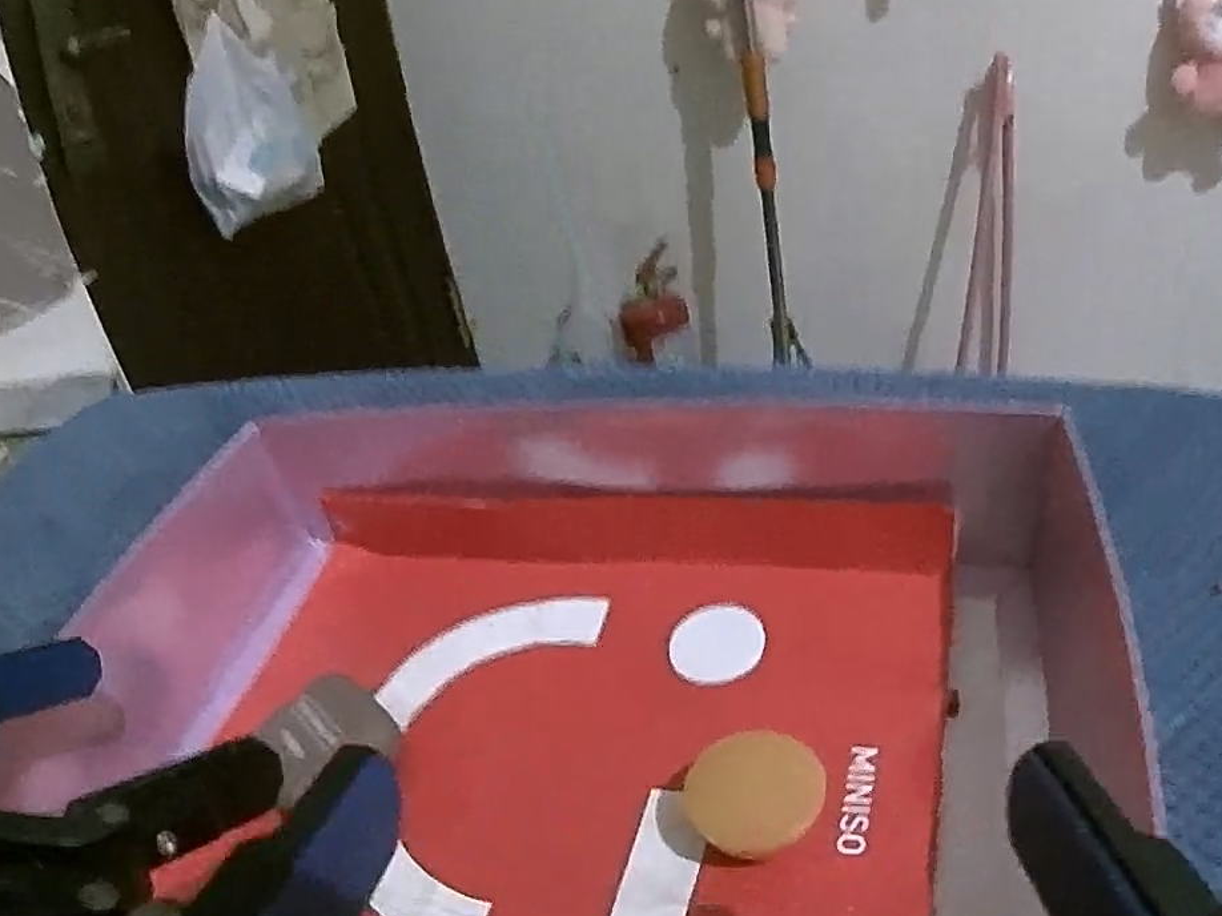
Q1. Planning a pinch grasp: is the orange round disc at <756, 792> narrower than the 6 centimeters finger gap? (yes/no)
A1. yes

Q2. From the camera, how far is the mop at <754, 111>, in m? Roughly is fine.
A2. around 1.11 meters

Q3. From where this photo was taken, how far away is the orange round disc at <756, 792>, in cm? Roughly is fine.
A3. around 21 centimeters

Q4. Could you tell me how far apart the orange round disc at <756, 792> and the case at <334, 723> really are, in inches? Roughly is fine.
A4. around 5 inches

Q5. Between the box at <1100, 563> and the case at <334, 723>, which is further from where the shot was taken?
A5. the case

